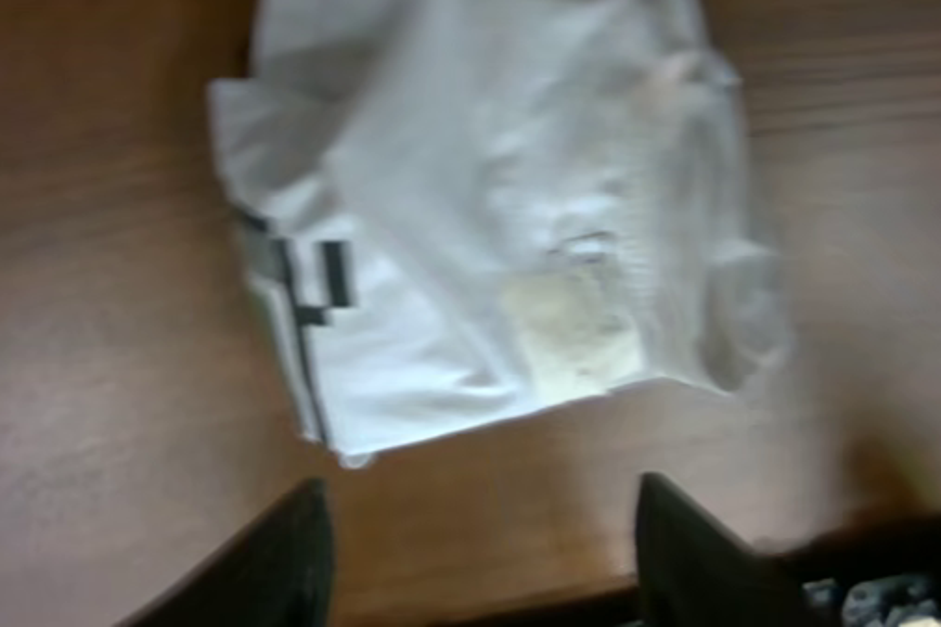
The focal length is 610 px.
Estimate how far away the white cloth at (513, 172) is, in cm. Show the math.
True size: about 19.8 cm
Edges: (247, 219), (740, 133)
Size in the image = sqrt((740 - 247)^2 + (219 - 133)^2) = 500 px
Depth = focal length * true size / size in the image = 610 * 19.8 / 500 = 24.2 cm
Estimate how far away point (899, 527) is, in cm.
42.7
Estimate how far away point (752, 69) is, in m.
0.242
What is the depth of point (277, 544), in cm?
7.1
